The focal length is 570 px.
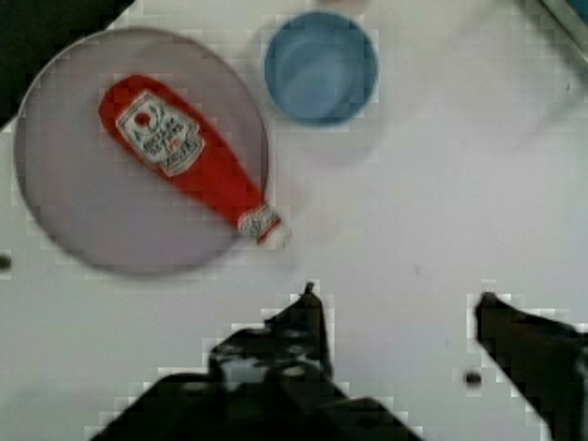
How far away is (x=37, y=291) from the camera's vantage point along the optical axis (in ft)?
1.831

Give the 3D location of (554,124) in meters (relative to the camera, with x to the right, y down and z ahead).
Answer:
(0.258, -0.096, 0.567)

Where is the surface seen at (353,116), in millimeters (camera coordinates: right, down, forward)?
(59, -103, 561)

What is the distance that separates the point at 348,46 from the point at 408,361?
0.313 metres

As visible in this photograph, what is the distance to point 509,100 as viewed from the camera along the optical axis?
56.7cm

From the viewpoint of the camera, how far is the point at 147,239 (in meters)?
0.557

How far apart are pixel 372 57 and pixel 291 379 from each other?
48.1cm

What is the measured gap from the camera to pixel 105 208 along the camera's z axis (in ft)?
1.823

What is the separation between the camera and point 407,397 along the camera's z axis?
0.563 m

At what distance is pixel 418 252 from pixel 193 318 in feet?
0.758

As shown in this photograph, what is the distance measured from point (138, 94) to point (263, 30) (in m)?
0.142

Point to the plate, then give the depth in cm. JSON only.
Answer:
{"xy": [76, 221], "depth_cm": 55.2}

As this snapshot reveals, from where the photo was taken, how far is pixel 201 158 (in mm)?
510

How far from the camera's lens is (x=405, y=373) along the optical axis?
56.4 centimetres

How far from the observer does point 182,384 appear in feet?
0.341
